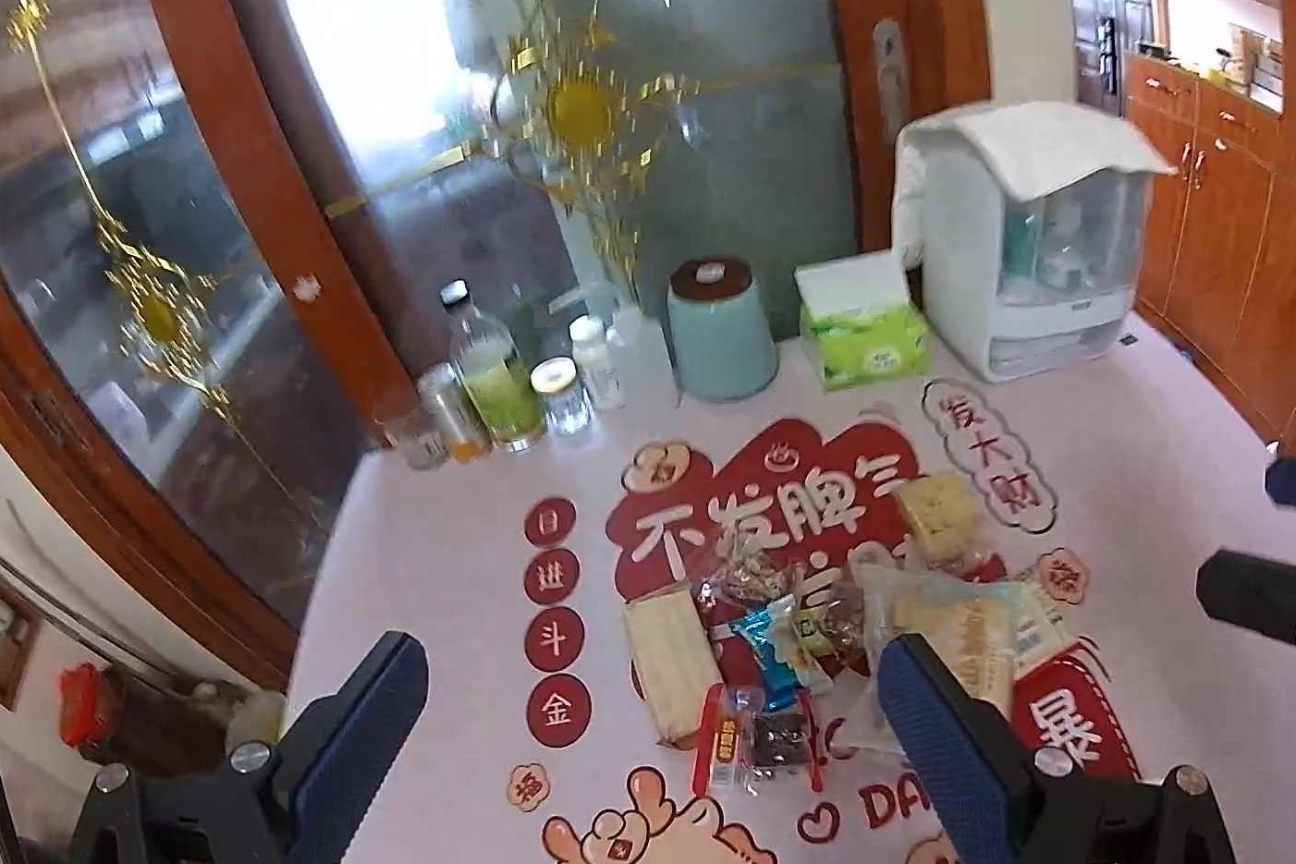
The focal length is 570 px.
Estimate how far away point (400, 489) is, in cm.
65.1
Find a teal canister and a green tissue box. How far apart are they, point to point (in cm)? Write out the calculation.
Teal canister: at (719, 323), depth ≈ 55.1 cm
Green tissue box: at (862, 328), depth ≈ 55.4 cm
Difference in the image plane ≈ 15.5 cm
Depth difference = 55.4 - 55.1 = 0.3 cm
Straight-line distance = √(difference in the image plane² + depth difference²) = √(15.5² + 0.3²) = 15.5 cm
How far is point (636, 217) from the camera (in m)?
0.581
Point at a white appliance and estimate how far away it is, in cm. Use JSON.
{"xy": [1032, 194], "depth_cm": 35.4}
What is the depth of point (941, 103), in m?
0.472
